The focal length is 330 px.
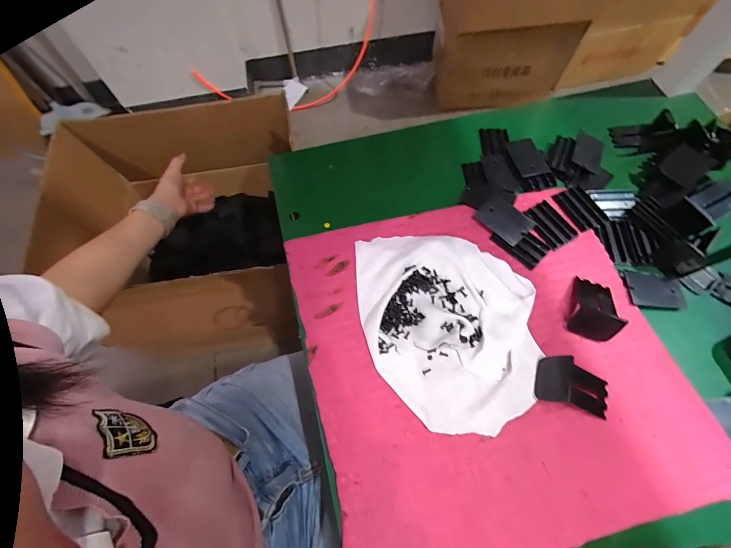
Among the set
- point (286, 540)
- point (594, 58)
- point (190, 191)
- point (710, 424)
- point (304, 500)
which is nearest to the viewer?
point (710, 424)

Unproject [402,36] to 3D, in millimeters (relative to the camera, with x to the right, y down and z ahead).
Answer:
(151, -967, 1349)

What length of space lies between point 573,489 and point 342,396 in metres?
0.201

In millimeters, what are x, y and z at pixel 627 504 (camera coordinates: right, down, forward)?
(207, 183, 262)

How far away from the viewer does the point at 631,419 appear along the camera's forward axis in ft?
0.936

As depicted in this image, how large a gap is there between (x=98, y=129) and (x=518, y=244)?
40.06 inches

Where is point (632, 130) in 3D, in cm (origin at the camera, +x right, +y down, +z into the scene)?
(33.6, -18.2, 41.8)

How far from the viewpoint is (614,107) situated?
45.9 centimetres

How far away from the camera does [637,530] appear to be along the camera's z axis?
0.256 meters

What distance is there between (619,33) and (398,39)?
32.32 inches

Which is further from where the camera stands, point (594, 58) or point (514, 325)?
point (594, 58)

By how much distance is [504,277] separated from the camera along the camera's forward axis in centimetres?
33.2

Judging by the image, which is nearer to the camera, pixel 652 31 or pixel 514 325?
pixel 514 325

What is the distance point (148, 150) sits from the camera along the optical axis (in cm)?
89.4

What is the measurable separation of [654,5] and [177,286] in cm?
171.5

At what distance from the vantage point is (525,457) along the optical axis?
0.905ft

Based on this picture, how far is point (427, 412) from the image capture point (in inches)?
11.34

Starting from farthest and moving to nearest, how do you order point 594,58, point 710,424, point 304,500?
point 594,58
point 304,500
point 710,424

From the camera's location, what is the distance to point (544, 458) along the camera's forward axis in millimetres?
276

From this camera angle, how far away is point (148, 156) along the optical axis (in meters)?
0.922

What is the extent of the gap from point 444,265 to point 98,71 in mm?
1565

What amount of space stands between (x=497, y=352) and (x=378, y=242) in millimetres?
160

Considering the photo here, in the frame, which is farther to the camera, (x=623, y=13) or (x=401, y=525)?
(x=623, y=13)
